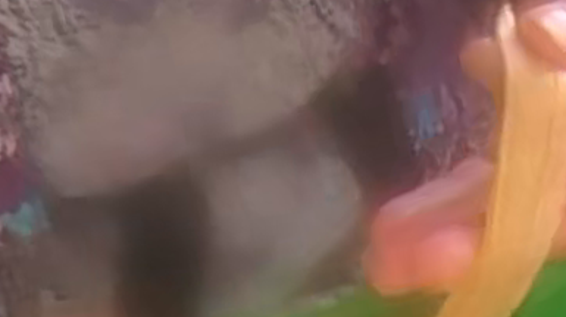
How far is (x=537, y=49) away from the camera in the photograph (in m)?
0.260

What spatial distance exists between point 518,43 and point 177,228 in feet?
0.582

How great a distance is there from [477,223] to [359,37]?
0.454ft

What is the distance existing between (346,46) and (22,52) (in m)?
0.115

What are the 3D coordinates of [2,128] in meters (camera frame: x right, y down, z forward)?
(-0.080, -0.009, 0.307)

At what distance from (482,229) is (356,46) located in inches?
5.48

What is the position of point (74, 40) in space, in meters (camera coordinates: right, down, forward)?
(-0.062, -0.035, 0.319)

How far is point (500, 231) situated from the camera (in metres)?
0.252

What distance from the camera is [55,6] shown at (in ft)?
1.016

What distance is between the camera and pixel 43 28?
0.314m

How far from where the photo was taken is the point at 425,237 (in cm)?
26.1

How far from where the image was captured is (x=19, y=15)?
0.308 m

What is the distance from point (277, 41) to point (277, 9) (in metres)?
0.011

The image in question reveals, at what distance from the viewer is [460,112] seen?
471 mm

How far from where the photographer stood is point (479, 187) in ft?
1.032

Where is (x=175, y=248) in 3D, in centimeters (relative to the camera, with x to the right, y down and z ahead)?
(-4.0, 3.4, 40.0)

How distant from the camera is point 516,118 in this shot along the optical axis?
253 millimetres
